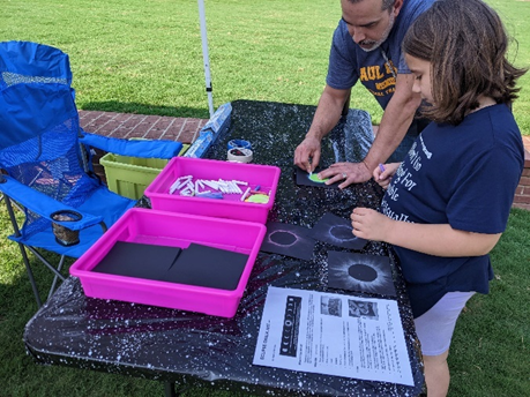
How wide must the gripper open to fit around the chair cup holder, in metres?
0.08 m

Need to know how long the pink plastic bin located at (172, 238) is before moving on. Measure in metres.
0.38 m

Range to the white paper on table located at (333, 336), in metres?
1.10 m

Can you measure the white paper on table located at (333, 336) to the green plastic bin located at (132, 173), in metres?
1.16 m

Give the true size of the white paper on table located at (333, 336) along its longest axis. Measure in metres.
0.27 m

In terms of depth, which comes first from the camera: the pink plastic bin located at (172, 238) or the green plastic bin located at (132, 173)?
the pink plastic bin

